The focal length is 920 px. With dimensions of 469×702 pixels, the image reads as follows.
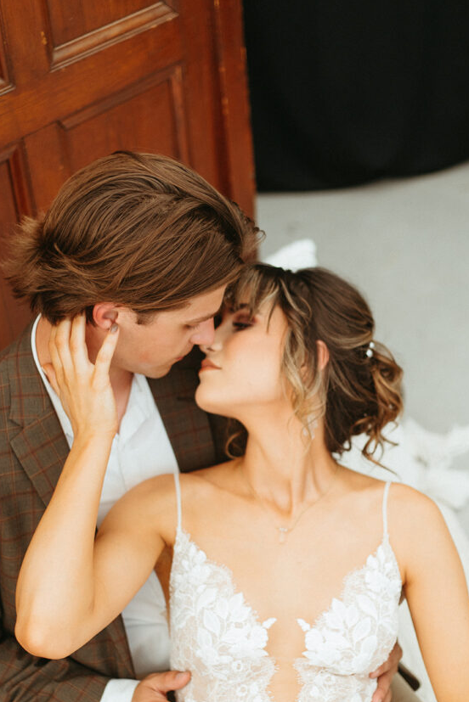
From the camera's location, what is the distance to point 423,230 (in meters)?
4.12

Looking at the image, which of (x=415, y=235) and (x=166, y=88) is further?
(x=415, y=235)

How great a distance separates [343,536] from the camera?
161cm

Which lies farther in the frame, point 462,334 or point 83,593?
point 462,334

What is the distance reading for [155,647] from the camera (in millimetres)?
1812

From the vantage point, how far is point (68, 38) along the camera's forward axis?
2071 mm

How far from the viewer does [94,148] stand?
2.23 meters

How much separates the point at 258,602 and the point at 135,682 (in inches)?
11.6

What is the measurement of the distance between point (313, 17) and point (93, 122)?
2.31 meters

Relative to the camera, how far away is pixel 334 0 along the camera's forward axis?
4149mm

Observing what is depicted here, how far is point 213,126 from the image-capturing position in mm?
2676

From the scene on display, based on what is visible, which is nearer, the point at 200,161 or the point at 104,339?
the point at 104,339

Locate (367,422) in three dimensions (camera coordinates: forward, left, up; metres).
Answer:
(1.77, -0.26, -0.14)

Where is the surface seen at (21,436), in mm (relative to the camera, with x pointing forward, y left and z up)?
(1578, 364, -147)

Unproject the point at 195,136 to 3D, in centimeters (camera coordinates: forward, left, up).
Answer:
(261, 11, 60)

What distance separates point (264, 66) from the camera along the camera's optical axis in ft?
14.2

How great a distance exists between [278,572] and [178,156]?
1.37 meters

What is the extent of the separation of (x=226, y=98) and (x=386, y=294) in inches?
52.1

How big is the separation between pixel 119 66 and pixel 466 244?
219 cm

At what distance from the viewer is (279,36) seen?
4.27 m

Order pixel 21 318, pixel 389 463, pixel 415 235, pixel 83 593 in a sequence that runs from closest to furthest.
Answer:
1. pixel 83 593
2. pixel 21 318
3. pixel 389 463
4. pixel 415 235

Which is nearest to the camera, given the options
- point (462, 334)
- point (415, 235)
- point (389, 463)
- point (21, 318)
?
point (21, 318)

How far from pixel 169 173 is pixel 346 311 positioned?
0.41 meters
